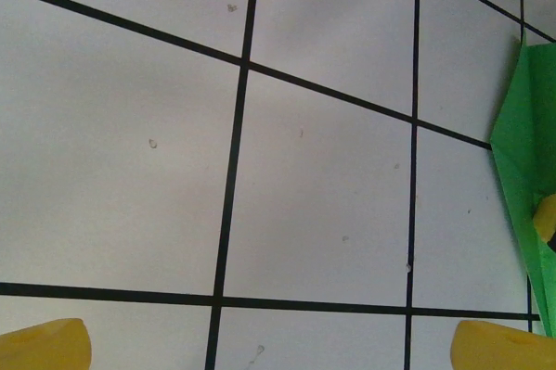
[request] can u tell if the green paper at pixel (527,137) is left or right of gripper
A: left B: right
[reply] B
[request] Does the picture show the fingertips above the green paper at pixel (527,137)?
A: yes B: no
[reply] B
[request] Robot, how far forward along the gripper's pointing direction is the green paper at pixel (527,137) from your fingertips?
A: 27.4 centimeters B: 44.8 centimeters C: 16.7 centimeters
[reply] C
